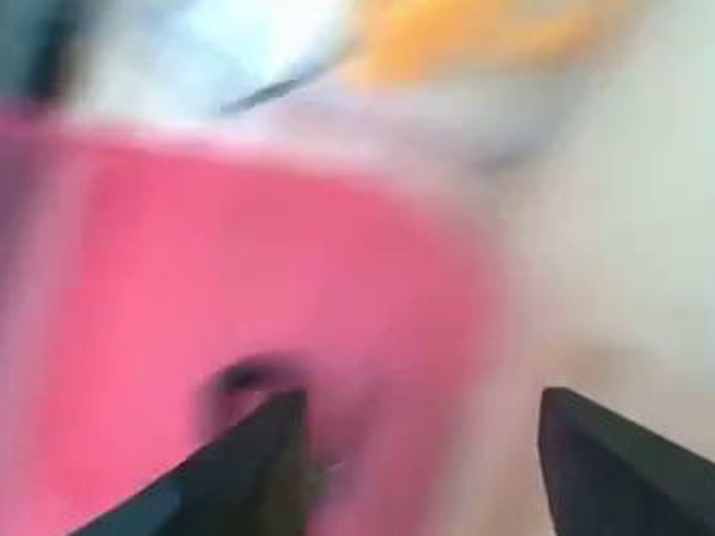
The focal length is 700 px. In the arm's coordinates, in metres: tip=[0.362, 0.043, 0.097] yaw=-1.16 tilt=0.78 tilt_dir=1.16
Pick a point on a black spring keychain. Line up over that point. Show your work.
Black spring keychain: pixel (245, 383)
Going straight down, the gripper lands at: (617, 430)
Error right in the picture ≈ -0.145 m
Error up in the picture ≈ 0.020 m
Picture right, in the arm's axes = (cos(yaw), sin(yaw)) = (cos(-1.16), sin(-1.16)) = (0.399, -0.917)
Picture up, in the arm's axes = (-sin(yaw), cos(yaw)) = (0.917, 0.399)
Move = error right × picture right + error up × picture up = -0.145 × (0.399, -0.917) + 0.020 × (0.917, 0.399) = (-0.040, 0.141) m
Target = tip + move = (0.362, 0.043) + (-0.040, 0.141) = (0.322, 0.184) m
Distance to move = √((-0.040)² + 0.141²) = 0.147 m
Lined up before moving (within 0.02 m)? 0.147 ≥ 0.02, so no
